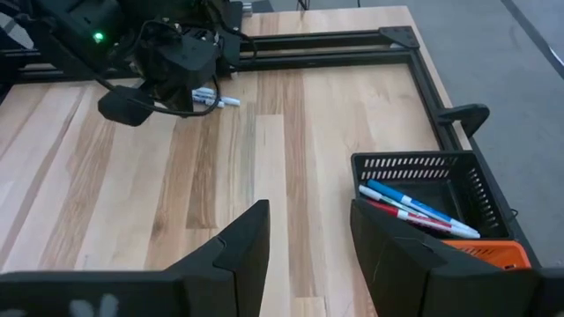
the black bin at (466,180) depth value = 14.0 inches.
distance camera to point (95,198) = 15.5 inches.
greater camera distance (point (192,39), point (433,36)) = Point (433,36).
depth at point (483,144) = 53.6 inches.
which nearer point (314,77) or point (301,169) = Point (301,169).
point (506,26) observed depth = 71.8 inches.
